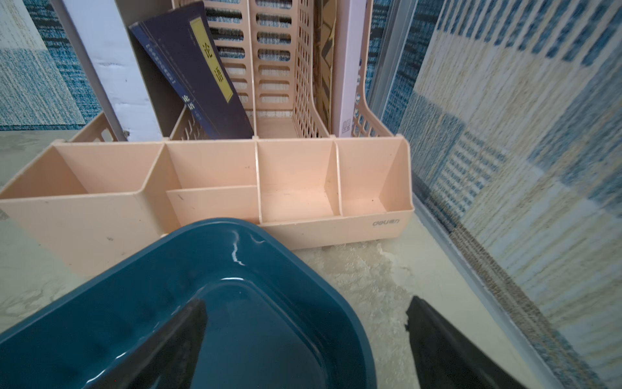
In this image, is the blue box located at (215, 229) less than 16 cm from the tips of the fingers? Yes
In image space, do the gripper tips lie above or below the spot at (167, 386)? Above
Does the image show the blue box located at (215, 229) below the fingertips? No
